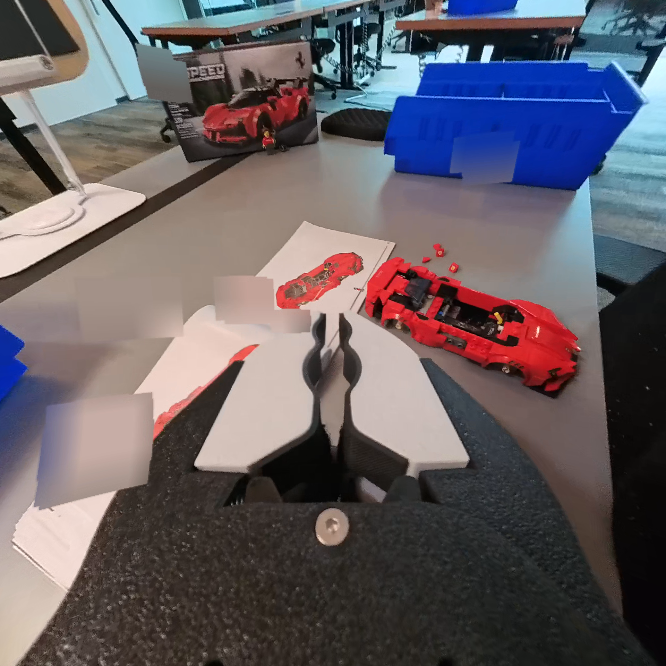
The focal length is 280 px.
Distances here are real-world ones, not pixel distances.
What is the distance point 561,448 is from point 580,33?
267.5 cm

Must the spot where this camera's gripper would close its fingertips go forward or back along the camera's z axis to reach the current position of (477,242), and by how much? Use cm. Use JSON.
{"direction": "forward", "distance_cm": 18.6}

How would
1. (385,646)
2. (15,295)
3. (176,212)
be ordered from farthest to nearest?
(176,212)
(15,295)
(385,646)

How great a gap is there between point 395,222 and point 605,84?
399 millimetres

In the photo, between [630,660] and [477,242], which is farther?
[477,242]

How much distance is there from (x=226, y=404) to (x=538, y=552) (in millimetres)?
75

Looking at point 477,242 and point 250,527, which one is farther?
point 477,242

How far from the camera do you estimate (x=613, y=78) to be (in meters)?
0.390

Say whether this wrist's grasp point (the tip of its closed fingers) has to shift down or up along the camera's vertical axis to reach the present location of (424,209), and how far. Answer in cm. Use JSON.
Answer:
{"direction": "up", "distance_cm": 16.1}

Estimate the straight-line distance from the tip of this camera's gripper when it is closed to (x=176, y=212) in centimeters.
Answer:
39.6

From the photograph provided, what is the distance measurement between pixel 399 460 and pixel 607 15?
19.206ft

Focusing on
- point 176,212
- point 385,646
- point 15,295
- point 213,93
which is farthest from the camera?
point 213,93

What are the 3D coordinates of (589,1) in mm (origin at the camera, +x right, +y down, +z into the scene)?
(1457, -1887, 1589)

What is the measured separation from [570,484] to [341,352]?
0.567 feet

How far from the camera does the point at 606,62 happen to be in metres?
1.630

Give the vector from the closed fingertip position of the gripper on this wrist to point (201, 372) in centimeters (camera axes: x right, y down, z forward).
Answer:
(-10.4, 4.0, 7.6)

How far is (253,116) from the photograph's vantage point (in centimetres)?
50.9

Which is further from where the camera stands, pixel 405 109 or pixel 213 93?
pixel 213 93

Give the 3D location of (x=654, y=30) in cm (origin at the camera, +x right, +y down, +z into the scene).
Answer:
(348.9, -329.3, 303.6)

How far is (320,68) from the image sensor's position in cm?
317.6

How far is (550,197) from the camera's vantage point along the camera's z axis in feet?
1.265

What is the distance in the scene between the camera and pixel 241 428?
0.237 ft

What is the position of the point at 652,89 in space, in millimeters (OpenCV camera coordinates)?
(3392, -2583, 2961)

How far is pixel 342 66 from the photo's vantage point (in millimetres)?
3218

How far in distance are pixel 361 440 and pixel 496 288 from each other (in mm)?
273

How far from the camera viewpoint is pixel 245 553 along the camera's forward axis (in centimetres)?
4.7

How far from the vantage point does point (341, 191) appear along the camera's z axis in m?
0.429
